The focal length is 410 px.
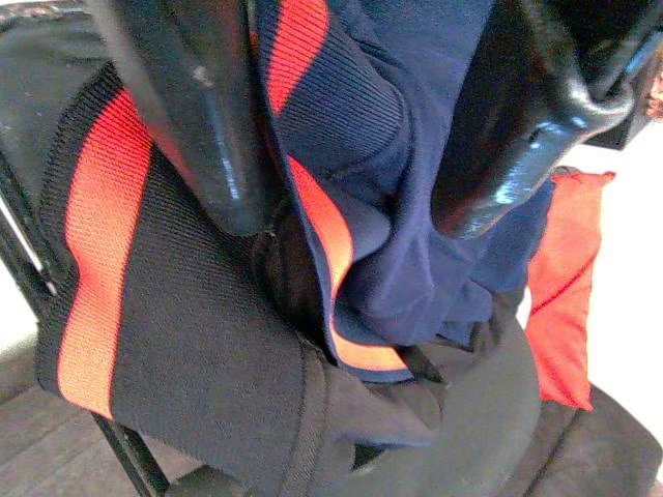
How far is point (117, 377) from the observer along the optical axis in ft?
0.33

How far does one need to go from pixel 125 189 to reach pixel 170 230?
1.3 cm

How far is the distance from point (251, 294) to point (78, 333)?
0.04 metres

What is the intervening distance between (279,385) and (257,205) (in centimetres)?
5.4

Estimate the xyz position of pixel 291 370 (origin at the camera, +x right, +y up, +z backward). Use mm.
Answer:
(-10, -32, -111)

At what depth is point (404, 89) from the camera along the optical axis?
0.12 meters

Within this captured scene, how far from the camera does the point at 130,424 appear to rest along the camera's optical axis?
10.4cm

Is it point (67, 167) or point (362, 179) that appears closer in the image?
point (67, 167)

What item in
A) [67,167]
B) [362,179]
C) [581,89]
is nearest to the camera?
[581,89]

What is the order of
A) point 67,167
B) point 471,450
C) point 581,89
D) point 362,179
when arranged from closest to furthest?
point 581,89 < point 67,167 < point 362,179 < point 471,450

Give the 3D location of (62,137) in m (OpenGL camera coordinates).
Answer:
(-0.057, 0.025, -0.088)

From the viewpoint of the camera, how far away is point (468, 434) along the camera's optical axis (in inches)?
14.10

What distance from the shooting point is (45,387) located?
0.10 m

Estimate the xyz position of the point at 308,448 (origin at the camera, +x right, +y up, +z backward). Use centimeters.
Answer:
(-0.6, -5.3, -11.0)

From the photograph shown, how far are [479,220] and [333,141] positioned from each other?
4.4 cm

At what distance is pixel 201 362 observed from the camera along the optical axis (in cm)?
10.5

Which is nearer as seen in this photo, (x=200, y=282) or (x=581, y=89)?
(x=581, y=89)

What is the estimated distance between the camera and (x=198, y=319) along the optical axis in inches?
4.08

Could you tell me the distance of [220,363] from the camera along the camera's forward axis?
106 millimetres

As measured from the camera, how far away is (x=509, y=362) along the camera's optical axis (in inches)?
15.89

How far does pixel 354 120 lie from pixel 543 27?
55 millimetres

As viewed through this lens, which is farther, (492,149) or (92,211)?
(92,211)
